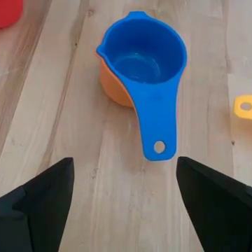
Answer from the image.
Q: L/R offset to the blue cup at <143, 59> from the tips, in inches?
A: 1.4 in right
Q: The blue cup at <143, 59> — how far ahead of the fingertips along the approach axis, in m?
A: 0.167 m
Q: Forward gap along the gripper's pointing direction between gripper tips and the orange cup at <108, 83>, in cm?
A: 12.3 cm
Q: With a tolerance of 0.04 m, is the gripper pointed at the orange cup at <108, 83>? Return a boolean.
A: true
